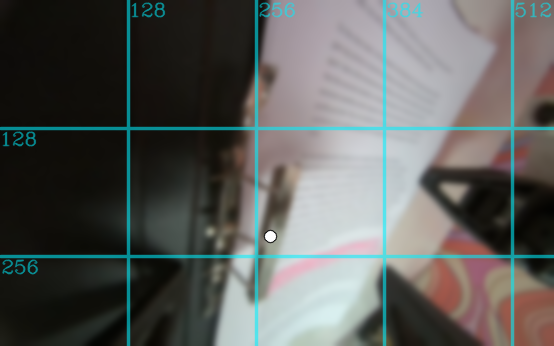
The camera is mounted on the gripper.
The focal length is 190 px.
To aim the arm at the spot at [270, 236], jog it 0.003 m left and 0.027 m up.
